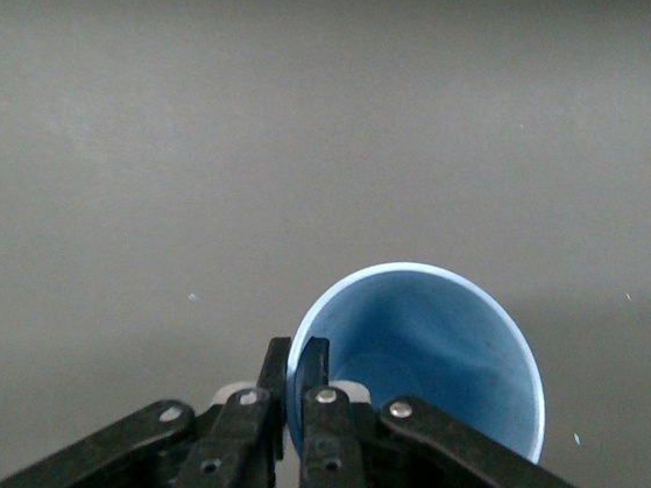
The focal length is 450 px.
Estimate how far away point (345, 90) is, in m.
0.444
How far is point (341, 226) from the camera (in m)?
0.446
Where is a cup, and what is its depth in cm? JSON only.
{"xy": [409, 327], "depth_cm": 21.0}
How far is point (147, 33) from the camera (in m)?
0.428
